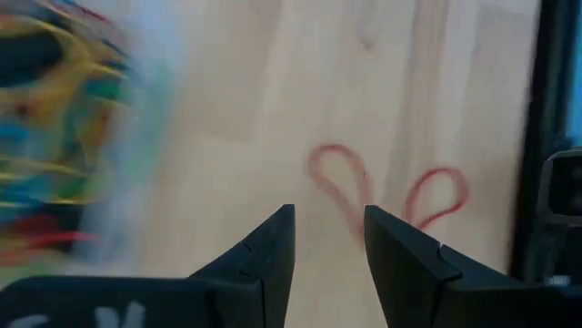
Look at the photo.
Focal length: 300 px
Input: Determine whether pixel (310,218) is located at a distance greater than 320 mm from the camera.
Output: no
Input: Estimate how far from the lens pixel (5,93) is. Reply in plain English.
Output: I'd say 147 mm.
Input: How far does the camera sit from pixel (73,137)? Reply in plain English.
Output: It's roughly 155 mm from the lens.
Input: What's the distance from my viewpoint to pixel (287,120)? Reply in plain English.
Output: Its depth is about 198 mm.
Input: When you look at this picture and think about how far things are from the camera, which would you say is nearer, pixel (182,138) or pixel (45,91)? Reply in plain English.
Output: Pixel (45,91) is closer.
